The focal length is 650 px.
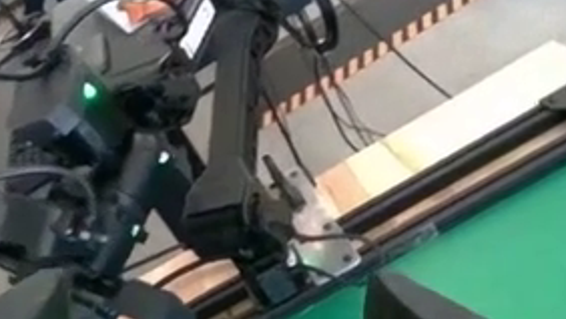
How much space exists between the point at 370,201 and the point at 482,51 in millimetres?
1887

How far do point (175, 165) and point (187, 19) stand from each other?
18.7cm

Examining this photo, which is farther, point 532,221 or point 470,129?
point 470,129

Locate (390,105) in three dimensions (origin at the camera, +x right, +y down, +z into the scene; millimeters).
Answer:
(366, -190, 2441)

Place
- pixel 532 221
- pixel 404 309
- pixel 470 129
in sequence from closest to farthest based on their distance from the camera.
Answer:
pixel 404 309 → pixel 532 221 → pixel 470 129

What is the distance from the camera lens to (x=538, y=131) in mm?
728

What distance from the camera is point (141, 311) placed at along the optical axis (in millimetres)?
432

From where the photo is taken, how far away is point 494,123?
762 mm

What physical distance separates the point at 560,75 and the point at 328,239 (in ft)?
1.04

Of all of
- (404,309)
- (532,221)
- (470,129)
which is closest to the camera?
(404,309)

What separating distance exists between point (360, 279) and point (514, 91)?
289 mm

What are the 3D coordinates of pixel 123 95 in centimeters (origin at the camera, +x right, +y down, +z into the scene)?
(-12.0, -4.8, 47.4)

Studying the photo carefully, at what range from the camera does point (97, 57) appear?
0.48m

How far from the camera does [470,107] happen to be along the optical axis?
806 millimetres

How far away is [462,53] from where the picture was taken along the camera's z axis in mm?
2515

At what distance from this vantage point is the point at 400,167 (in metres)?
0.77

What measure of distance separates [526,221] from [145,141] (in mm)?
382

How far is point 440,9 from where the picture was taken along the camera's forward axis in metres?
2.81

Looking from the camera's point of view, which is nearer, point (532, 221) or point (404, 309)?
point (404, 309)

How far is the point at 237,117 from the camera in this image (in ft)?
2.02

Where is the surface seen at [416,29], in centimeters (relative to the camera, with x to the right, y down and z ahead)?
(51.5, -52.0, 277.9)

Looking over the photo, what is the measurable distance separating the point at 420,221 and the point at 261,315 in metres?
0.19
